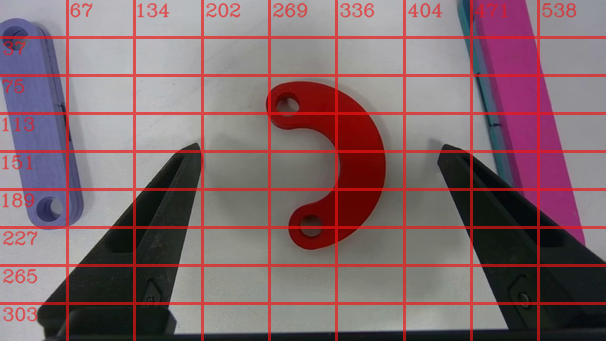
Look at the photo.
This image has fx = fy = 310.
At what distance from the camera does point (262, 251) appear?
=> 0.130 meters.
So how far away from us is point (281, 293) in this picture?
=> 0.129 meters.
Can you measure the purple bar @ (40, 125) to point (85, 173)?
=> 0.025 meters.
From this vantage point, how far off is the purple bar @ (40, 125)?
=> 0.124 meters.
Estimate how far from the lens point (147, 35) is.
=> 0.135 meters.
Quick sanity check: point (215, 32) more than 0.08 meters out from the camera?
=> Yes.
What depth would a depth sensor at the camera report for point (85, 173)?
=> 0.131 meters.
